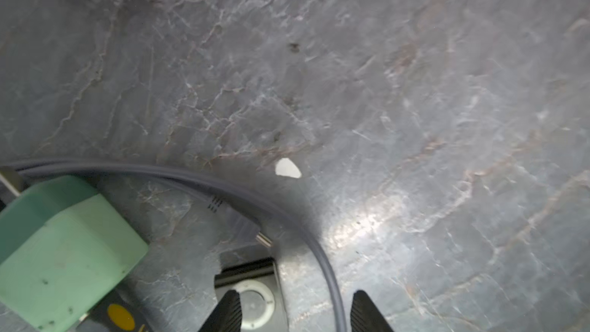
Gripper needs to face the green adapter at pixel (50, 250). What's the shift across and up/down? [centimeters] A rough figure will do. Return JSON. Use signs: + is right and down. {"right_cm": -8, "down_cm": -2}
